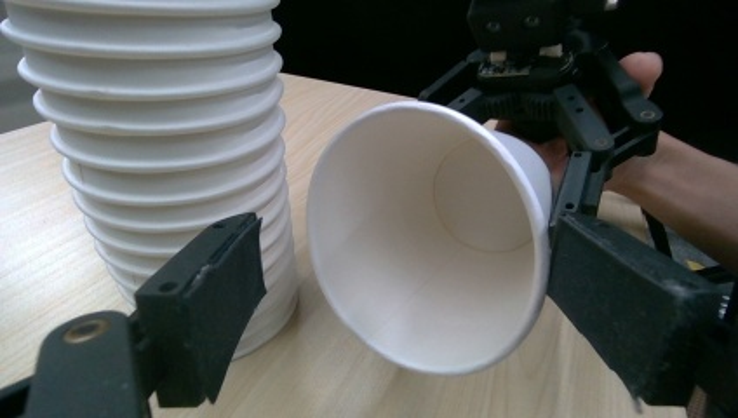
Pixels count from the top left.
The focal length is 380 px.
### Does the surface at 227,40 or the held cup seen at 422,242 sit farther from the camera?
The held cup seen at 422,242

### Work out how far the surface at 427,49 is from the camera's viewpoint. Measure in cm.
Roughly 64.8 centimeters

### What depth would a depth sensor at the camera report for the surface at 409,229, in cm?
Roughly 15.6 centimeters

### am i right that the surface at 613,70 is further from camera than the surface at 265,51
Yes

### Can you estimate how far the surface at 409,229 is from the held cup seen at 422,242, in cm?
Roughly 0.8 centimeters

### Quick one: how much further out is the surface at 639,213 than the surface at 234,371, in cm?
Roughly 15.5 centimeters

